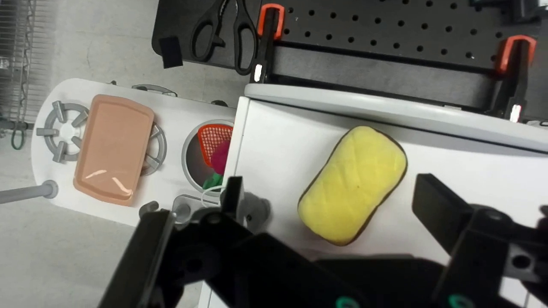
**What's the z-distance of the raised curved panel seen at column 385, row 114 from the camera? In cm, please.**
21.0

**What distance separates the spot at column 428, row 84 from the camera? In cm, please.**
36.6

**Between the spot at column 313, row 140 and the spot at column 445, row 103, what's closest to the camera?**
spot at column 313, row 140

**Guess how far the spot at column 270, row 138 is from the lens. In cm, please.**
26.7

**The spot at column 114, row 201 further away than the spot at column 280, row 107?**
Yes

